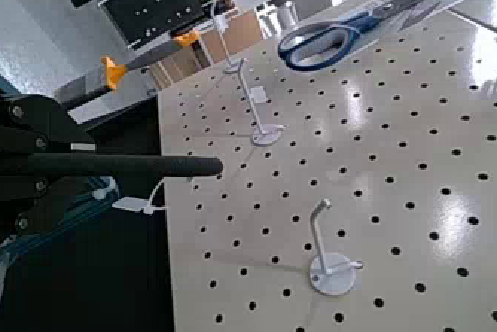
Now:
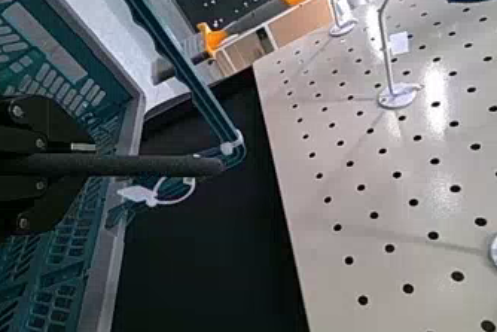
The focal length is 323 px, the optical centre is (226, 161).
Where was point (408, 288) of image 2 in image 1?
[252, 305]
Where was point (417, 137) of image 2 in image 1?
[275, 173]
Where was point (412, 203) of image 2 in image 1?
[265, 231]
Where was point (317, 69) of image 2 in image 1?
[210, 104]
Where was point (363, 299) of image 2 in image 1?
[219, 318]
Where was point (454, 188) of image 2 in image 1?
[295, 218]
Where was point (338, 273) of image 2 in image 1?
[203, 296]
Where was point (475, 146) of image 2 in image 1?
[313, 182]
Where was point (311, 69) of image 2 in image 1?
[205, 103]
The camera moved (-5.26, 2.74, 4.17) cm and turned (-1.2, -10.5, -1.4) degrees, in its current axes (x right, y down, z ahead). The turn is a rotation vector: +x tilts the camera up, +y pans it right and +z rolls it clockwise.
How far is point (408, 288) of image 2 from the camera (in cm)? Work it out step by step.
Match in image 1: (252, 305)
Lens distortion: small
Without the rotation = (252, 305) rotated by (1.2, 10.5, 1.4) degrees = (309, 303)
Shift in x = 309 - 408 = -99 px
Pixels from centre = 309 - 226 = 83 px
Depth = (focal length * move right - pixels from centre * move ahead) / shift = (323 * (-5.26) - 83 * 4.17) / (-99) = (-1698.98 - 346.11) / (-99) = -2045.09 / (-99) = 20.7 cm
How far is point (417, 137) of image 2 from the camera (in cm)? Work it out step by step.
Match in image 1: (275, 173)
Lens distortion: small
Without the rotation = (275, 173) rotated by (1.2, 10.5, 1.4) degrees = (338, 169)
Shift in x = 338 - 417 = -79 px
Pixels from centre = 338 - 226 = 112 px
Depth = (focal length * move right - pixels from centre * move ahead) / shift = (323 * (-5.26) - 112 * 4.17) / (-79) = (-1698.98 - 467.04) / (-79) = -2166.02 / (-79) = 27.4 cm
